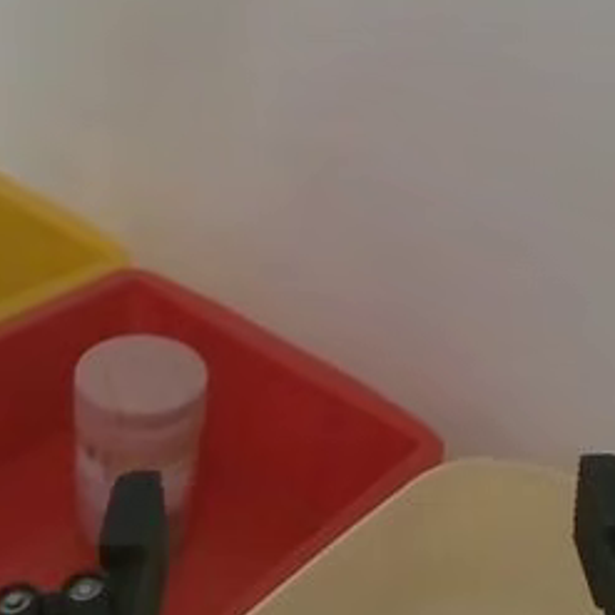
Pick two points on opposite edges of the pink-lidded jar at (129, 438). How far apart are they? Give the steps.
Actual size ≈ 4.4 cm
Edges: (75, 438), (197, 438)
Apparent size = 197 − 75 = 122 px
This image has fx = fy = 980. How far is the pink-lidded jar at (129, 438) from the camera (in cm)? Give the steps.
Distance from the camera = focal length × actual size / apparent size = 980 × 4.4 / 122 = 35.3 cm
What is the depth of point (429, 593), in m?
0.375
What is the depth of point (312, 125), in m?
0.445
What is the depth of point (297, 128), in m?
0.451
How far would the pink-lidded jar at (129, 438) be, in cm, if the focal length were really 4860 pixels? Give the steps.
Distance from the camera = focal length × actual size / apparent size = 4860 × 4.4 / 122 = 175.3 cm
